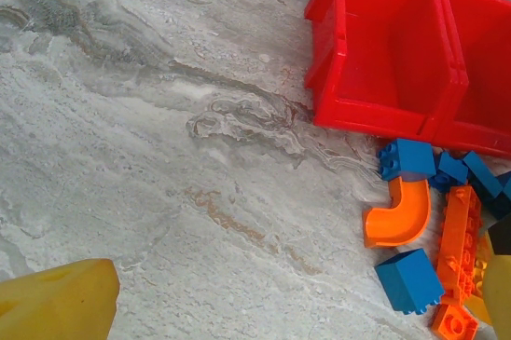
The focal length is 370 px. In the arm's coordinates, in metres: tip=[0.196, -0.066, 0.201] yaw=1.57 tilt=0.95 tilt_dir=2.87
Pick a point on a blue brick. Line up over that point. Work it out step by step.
Blue brick: at (409, 279)
Where the gripper would land: (202, 305)
Offset right in the image ≈ 0.153 m
Offset up in the image ≈ 0.020 m
Image right, in the arm's axes = (cos(yaw), sin(yaw)) = (cos(1.57), sin(1.57)) = (0.001, 1.000)
Image up, in the arm's axes = (-sin(yaw), cos(yaw)) = (-1.000, 0.001)
Move = offset right · image right + offset up · image up = 0.153 · (0.001, 1.000) + 0.020 · (-1.000, 0.001) = (-0.020, 0.153) m
New position = tip + move = (0.196, -0.066) + (-0.020, 0.153) = (0.176, 0.087) m
Distance to move = √((-0.020)² + 0.153²) = 0.154 m
Lined up to begin with (within 0.02 m)? 0.154 ≥ 0.02, so no
